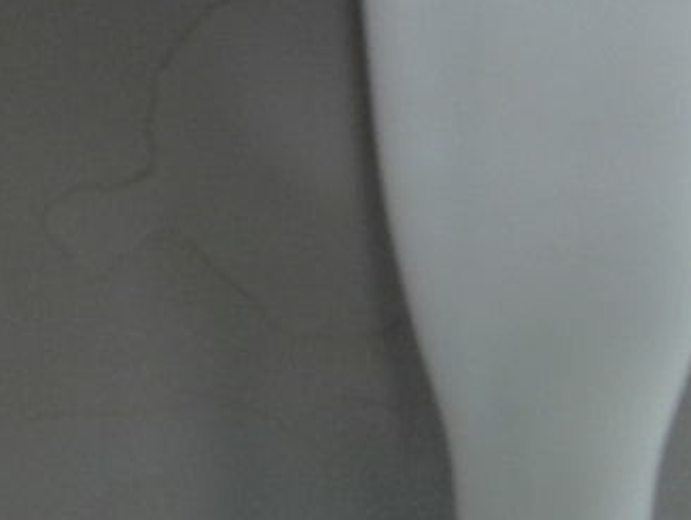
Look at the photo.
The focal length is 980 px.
How much extra depth does the spot at pixel (327, 489) have over the spot at pixel (552, 484)?
A: 3.9 centimeters B: 6.2 centimeters
Answer:
A
